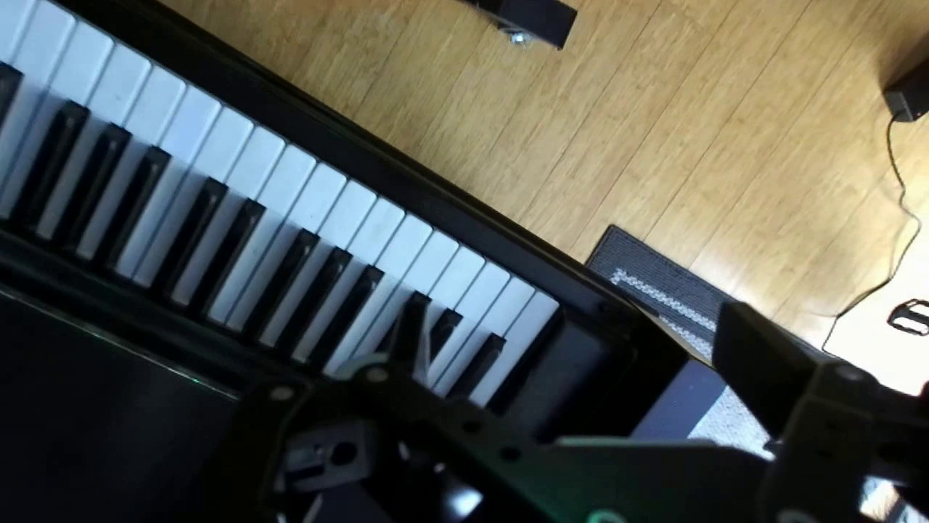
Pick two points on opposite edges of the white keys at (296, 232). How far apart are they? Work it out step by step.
True size ≈ 14.3 cm
Opposite edges: (239, 330), (334, 169)
Size in the image = √((334 - 239)² + (330 - 169)²) = 187 px
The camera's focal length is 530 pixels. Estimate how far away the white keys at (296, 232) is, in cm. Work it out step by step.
Depth = focal length × true size / size in the image = 530 × 14.3 / 187 = 40.5 cm
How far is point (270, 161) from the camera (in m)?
0.367
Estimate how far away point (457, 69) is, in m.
1.110
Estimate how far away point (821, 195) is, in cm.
124.4
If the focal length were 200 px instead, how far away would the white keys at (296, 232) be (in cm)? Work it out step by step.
Depth = focal length × true size / size in the image = 200 × 14.3 / 187 = 15.3 cm
